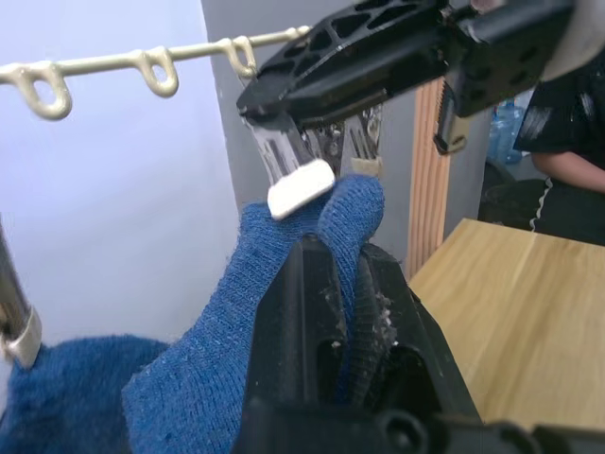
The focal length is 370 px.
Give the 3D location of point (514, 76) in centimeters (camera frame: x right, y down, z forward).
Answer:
(6.9, -4.9, 11.7)

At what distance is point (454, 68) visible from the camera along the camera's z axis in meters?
0.115

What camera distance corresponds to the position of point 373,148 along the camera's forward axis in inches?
6.36

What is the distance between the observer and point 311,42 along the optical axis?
0.393 ft

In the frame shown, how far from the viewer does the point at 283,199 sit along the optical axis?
0.120 meters

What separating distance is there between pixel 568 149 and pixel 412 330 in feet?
3.397

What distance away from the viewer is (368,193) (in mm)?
105

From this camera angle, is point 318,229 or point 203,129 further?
point 203,129

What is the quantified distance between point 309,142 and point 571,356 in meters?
0.344

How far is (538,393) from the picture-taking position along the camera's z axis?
30.9cm

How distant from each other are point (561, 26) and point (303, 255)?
0.102 m

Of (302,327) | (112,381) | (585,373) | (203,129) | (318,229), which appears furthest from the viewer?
(203,129)

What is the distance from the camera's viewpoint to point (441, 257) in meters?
0.485

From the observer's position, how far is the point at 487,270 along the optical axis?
445 mm

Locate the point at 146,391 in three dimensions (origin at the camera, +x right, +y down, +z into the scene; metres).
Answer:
(-0.040, 0.043, 0.102)

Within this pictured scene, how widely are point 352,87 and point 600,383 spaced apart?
343mm

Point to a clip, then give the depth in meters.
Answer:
[301,185], 0.119 meters

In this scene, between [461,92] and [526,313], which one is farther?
[526,313]
